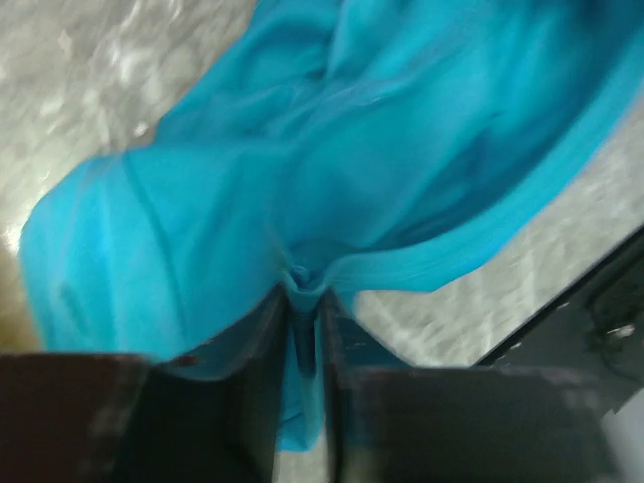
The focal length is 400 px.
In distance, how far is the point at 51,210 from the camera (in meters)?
0.178

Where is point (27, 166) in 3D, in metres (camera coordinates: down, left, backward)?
(-0.040, 0.151, -0.201)

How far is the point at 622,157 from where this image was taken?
342mm

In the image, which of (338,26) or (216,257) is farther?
(338,26)

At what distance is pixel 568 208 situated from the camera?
32.4 cm

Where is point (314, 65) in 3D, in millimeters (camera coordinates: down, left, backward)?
(-101, 4, -223)

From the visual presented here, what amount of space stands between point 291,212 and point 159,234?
0.189ft

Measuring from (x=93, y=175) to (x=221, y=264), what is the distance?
0.222 feet

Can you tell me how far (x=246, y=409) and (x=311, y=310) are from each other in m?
0.065

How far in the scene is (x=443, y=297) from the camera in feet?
0.946

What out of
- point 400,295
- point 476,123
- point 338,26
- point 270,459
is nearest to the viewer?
point 270,459

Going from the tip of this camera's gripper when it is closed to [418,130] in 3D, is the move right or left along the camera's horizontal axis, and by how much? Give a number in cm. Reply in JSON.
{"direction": "right", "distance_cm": 5.2}

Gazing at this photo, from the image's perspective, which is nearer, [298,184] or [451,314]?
[298,184]

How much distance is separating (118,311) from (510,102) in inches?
8.28

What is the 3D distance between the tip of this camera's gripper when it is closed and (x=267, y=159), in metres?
0.062

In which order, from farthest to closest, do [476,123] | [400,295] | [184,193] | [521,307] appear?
1. [521,307]
2. [400,295]
3. [476,123]
4. [184,193]

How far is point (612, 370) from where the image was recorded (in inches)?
13.70

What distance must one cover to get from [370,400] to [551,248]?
1.128ft

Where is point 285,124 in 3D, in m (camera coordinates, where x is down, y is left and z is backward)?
(-0.060, 0.018, -0.199)

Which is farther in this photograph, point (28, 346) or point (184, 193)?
point (28, 346)

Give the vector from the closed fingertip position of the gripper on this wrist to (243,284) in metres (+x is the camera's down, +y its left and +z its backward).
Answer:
(0.000, 0.029, -0.026)

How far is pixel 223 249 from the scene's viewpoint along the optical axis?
0.174 metres

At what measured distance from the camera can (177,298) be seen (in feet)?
0.554

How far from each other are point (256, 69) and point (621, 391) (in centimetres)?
41.0

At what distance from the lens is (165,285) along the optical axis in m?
0.168

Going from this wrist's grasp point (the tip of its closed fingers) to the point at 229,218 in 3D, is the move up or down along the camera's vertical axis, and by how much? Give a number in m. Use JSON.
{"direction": "up", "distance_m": 0.029}

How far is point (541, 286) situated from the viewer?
32.0cm
